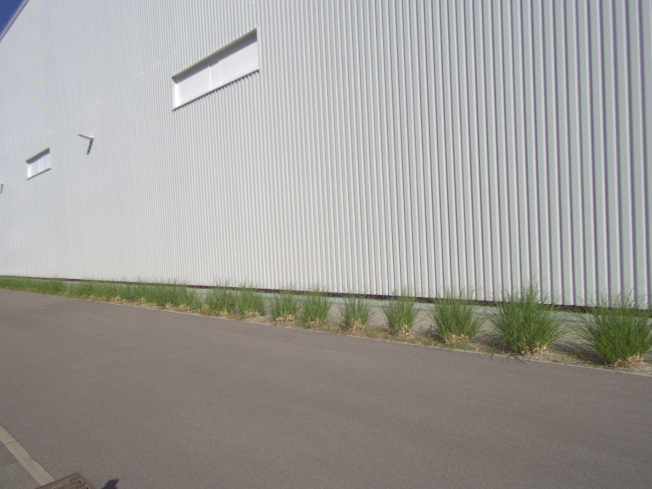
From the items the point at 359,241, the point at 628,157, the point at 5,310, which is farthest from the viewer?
the point at 5,310

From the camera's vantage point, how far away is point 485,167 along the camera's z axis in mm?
7826

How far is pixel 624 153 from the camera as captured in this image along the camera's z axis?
6588 millimetres

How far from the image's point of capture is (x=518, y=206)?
7.51m

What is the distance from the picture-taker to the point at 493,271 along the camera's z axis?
25.6 ft

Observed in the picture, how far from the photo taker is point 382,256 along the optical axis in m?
9.25

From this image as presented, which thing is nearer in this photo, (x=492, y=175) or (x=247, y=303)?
(x=492, y=175)

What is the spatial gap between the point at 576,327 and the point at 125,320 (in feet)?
26.7

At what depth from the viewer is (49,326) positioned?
9.27m

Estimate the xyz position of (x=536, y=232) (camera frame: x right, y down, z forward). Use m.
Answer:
(3.25, -0.18, 7.33)

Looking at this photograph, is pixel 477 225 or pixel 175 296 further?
pixel 175 296

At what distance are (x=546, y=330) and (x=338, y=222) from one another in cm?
558

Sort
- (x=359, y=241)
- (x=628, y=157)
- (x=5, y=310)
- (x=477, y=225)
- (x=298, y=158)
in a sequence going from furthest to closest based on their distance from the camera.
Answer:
(x=5, y=310) → (x=298, y=158) → (x=359, y=241) → (x=477, y=225) → (x=628, y=157)

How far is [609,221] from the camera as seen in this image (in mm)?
6784

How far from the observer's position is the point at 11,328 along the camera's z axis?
9256 millimetres

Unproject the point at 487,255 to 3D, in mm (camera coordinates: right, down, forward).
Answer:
(2688, 187, 7850)

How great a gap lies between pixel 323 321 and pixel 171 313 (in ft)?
14.1

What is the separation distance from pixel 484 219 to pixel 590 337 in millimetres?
3393

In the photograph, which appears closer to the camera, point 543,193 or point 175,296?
point 543,193

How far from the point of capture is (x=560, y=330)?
5.03 metres

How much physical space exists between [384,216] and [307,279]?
2.54m

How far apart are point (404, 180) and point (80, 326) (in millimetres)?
7076

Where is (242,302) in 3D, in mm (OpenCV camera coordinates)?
(-1552, 1048, 8415)
